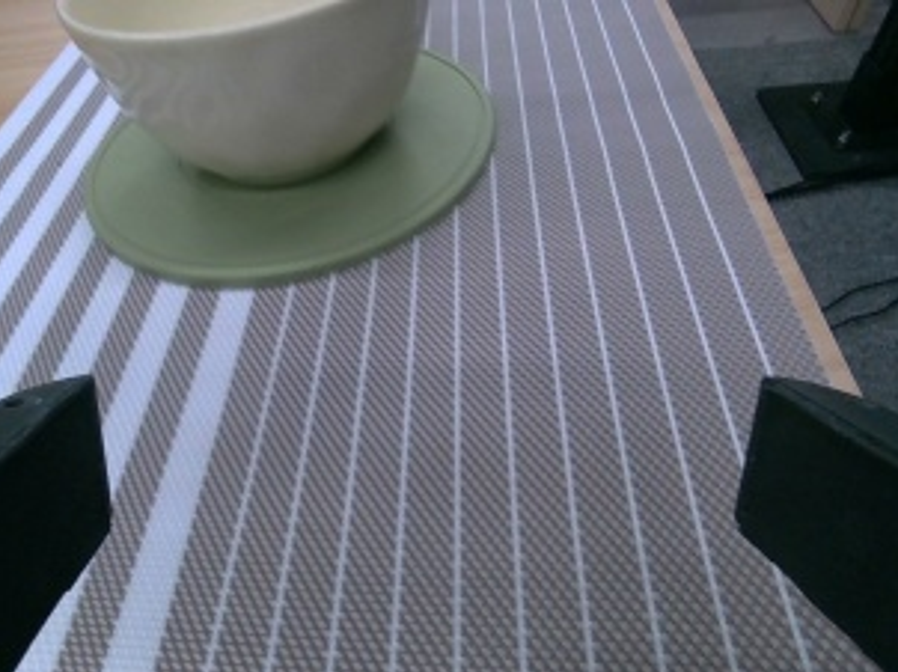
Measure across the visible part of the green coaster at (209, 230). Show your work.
Physical size ≈ 14.5 cm
Edges: (97, 228), (491, 136)
Size in the image = √((491 - 97)² + (228 - 136)²) = 405 px
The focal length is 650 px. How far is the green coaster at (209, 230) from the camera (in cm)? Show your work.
Distance from the camera = focal length · physical size / size in the image = 650 · 14.5 / 405 = 23.3 cm
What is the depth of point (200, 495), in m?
0.16
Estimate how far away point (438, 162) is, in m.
0.23
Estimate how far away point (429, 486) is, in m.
0.15
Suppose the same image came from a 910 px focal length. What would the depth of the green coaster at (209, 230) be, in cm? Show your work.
Distance from the camera = focal length · physical size / size in the image = 910 · 14.5 / 405 = 32.6 cm
